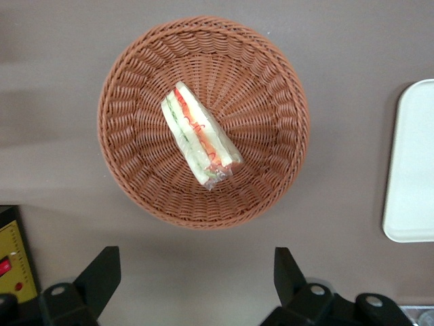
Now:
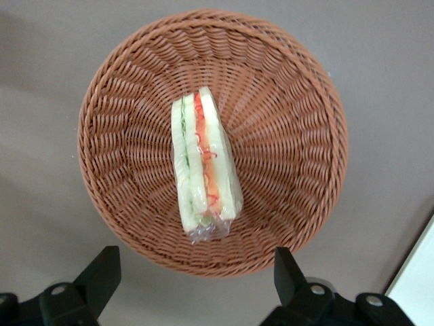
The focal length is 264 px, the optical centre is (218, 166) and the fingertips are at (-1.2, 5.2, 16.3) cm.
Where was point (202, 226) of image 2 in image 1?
[212, 176]
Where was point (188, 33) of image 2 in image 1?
[164, 41]
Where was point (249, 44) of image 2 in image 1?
[213, 39]
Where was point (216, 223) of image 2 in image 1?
[221, 170]
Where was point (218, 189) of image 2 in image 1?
[213, 147]
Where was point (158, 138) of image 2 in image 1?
[160, 136]
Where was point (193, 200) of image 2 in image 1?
[199, 161]
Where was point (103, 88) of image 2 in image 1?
[111, 96]
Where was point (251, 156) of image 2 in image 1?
[235, 119]
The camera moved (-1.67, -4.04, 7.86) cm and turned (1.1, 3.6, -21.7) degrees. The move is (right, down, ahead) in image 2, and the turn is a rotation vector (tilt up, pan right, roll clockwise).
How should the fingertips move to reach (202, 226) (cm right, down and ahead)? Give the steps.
In image 1: (212, 176)
Lens distortion: small
With the camera's turn undone = (212, 176) rotated by (-1.1, -3.6, 21.7) degrees = (191, 175)
Disparity in y = 175 - 226 = -51 px
Pixels from centre = 175 - 166 = 9 px
Depth = (focal length · move down - pixels from centre · move ahead) / disparity = (264 · (-4.04) - 9 · 7.86) / (-51) = (-1066.56 - 70.74) / (-51) = -1137.3 / (-51) = 22.3 cm
Right of the camera = (x - centre x) · depth / focal length = (202 - 218) · 22.3 / 264 = -1.4 cm
Down from the camera = (y - centre y) · depth / focal length = (226 - 166) · 22.3 / 264 = 5.1 cm
Offset = (right, down, depth) - fingertips = (-1.4, 5.1, 22.3) - (-1.2, 5.2, 16.3) = (-0.2, -0.1, 6.0) cm
Would closing now pinch that exact spot? no
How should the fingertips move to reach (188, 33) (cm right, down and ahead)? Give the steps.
In image 1: (164, 41)
Lens distortion: small
With the camera's turn undone = (164, 41) rotated by (-1.1, -3.6, 21.7) degrees = (197, 32)
Disparity in x = 197 - 188 = 9 px, too small to triangulate
Depth ≈ 26.3 cm
Right of the camera = (x - centre x) · depth / focal length = (188 - 218) · 26.3 / 264 = -3.0 cm
Down from the camera = (y - centre y) · depth / focal length = (33 - 166) · 26.3 / 264 = -13.2 cm
Offset = (right, down, depth) - fingertips = (-3.0, -13.2, 26.3) - (-1.2, 5.2, 16.3) = (-1.8, -18.4, 10.0) cm
Would closing now pinch that exact spot? no
